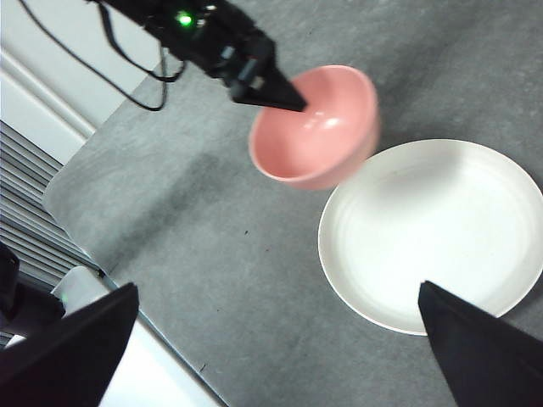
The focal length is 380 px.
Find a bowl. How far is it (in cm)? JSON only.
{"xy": [316, 127], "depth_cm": 40.8}
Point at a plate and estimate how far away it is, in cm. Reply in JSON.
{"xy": [432, 234], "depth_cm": 36.5}
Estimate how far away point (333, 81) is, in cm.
37.7
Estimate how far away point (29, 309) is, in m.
0.548
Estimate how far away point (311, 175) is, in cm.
32.8
